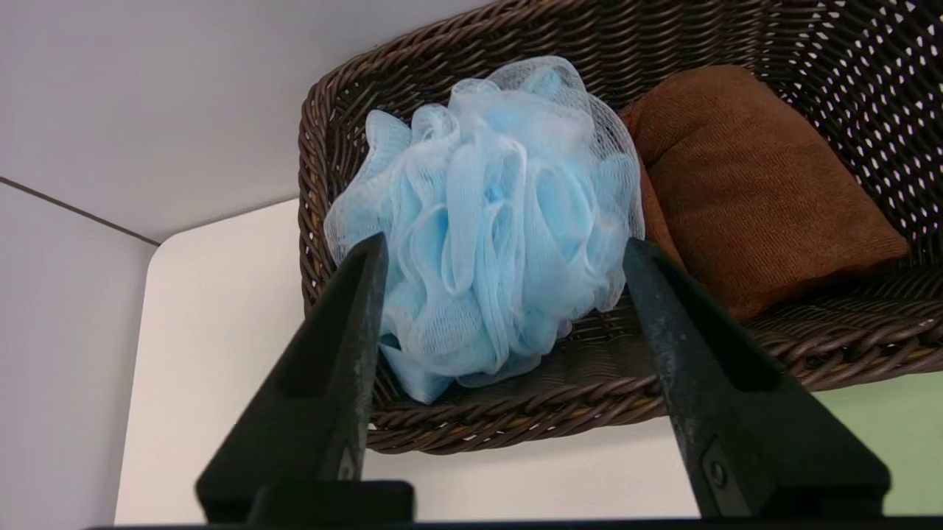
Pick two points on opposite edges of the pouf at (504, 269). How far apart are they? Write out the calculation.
Actual size ≈ 12.1 cm
Edge pixels: (447, 99), (537, 365)
Size in the image = √((537 − 447)² + (365 − 99)²) = 281 px
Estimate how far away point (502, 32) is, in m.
0.234
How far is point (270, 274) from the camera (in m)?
0.360
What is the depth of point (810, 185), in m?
0.199
